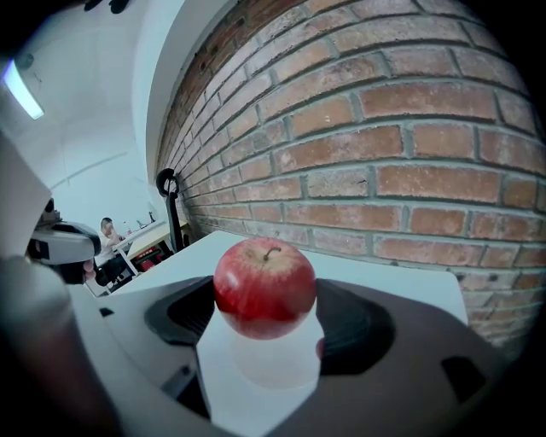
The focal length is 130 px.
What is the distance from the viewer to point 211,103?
30.3cm

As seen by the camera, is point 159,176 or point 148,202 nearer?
point 159,176

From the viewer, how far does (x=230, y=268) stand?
7.2 cm

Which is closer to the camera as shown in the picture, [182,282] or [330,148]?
[182,282]

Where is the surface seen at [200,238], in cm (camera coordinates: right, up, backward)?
(-55.7, -16.3, -98.8)

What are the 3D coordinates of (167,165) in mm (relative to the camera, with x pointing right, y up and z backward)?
(-834, 449, -872)

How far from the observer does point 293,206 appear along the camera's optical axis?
0.286m

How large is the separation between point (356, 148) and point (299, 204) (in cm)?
15.2

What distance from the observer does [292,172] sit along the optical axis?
0.253 metres

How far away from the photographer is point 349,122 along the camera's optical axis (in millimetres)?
149

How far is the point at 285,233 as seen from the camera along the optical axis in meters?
0.339

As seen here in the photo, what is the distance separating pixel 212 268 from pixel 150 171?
1.723 meters

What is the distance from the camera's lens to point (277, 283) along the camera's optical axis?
6.4 centimetres

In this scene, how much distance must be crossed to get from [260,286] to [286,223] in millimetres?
265

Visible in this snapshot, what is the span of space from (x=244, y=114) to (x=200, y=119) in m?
0.246

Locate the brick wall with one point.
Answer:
(409, 128)

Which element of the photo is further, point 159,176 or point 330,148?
point 159,176

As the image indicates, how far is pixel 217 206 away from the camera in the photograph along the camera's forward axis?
0.534 meters
